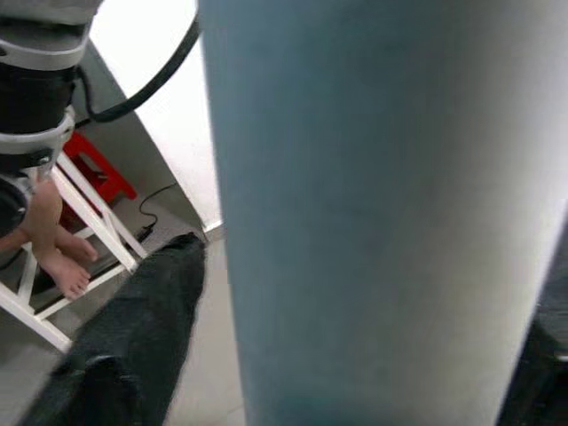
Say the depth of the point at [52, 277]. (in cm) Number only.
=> 91.1
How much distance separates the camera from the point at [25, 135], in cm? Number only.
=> 20.2
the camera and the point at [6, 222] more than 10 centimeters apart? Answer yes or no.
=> yes
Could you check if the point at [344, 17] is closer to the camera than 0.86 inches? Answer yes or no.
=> no
